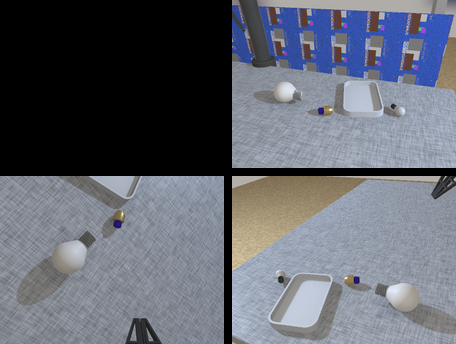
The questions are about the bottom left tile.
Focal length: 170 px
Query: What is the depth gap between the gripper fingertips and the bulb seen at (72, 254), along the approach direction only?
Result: It's 14.3 cm.
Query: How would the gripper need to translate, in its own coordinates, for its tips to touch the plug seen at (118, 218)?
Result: The fingertips need to go 2.2 cm to the left, 5.0 cm up and 23.4 cm forward.
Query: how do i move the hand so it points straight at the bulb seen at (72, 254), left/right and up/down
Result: Go 9.8 cm to the left and 0.8 cm up.
